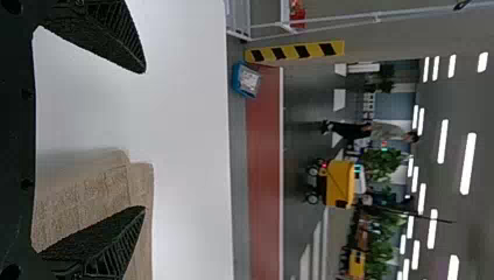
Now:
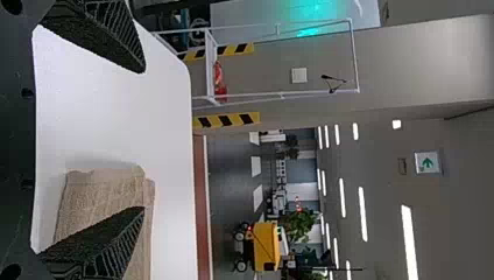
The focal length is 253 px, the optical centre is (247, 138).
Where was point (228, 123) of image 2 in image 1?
[306, 54]
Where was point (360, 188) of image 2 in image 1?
[471, 134]
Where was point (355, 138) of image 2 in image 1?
[480, 70]
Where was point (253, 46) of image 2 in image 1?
out of view
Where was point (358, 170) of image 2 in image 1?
[473, 112]
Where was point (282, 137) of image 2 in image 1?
[375, 67]
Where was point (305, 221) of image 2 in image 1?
[390, 161]
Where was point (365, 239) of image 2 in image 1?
[463, 192]
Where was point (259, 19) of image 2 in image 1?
out of view
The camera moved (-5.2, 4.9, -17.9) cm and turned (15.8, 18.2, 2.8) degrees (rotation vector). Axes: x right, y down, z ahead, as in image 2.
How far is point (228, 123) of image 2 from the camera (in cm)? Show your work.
Same point in image 1: (306, 54)
Lens distortion: small
Corrected for the turn = (306, 54) rotated by (-15.8, -18.2, -2.8) degrees = (221, 127)
Shift in x = 221 − 228 = -7 px, too small to triangulate
Estimated depth ≈ 225.4 cm
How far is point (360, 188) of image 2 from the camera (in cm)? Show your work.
Same point in image 1: (471, 134)
Lens distortion: small
Corrected for the turn = (471, 134) rotated by (-15.8, -18.2, -2.8) degrees = (361, 192)
Shift in y = 192 − 188 = 4 px, too small to triangulate
Estimated depth ≈ 621.4 cm
